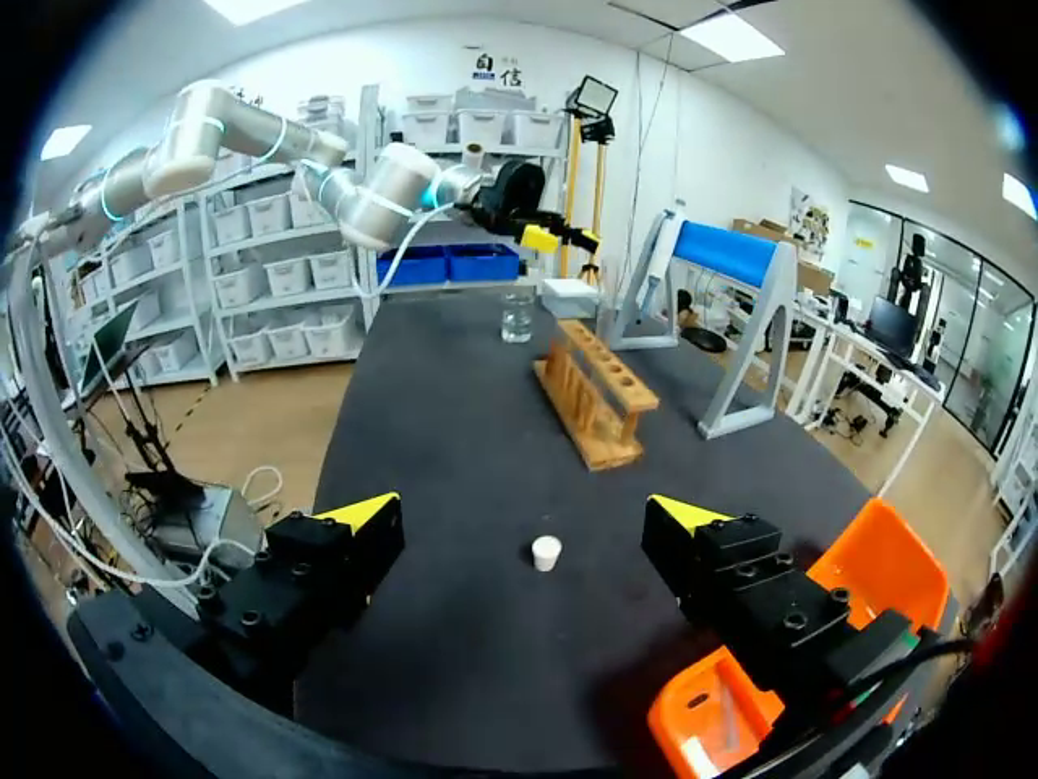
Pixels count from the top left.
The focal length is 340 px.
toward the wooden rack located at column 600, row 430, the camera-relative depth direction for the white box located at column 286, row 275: closer
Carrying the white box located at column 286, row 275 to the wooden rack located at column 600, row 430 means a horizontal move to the right in the frame.
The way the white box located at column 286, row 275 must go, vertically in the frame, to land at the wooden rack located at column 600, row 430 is down.
